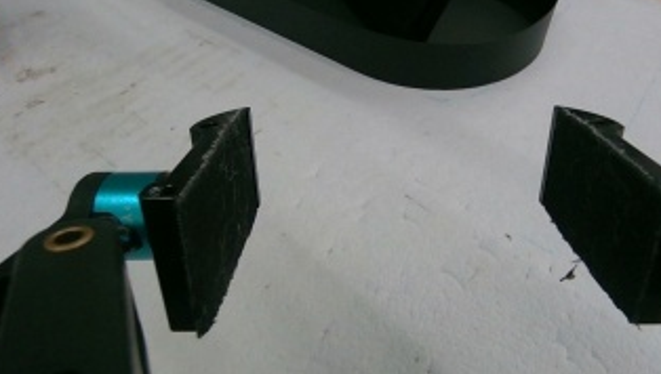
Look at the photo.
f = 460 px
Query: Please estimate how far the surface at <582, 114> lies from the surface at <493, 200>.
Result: 4.2 in.
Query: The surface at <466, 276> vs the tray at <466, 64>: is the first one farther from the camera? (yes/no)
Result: No.
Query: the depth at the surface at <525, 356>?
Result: 6.1 in.
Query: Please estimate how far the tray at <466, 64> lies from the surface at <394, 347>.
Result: 6.0 in.
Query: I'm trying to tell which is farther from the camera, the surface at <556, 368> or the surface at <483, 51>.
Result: The surface at <483, 51>.
